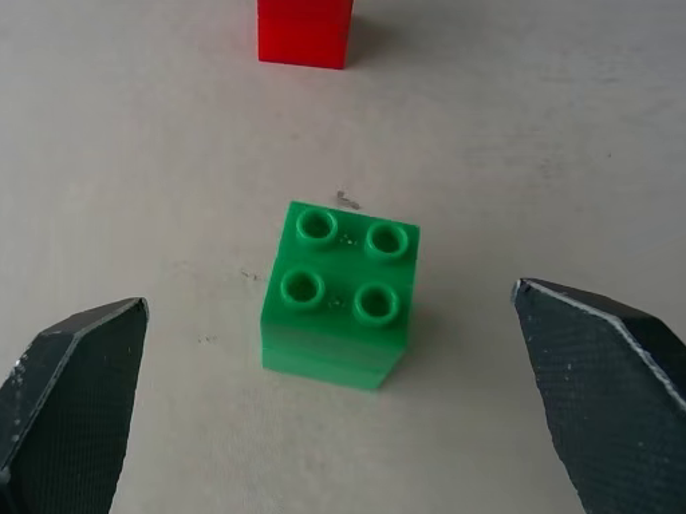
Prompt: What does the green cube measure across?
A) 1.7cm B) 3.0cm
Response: B)

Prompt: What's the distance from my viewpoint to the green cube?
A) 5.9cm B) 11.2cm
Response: B)

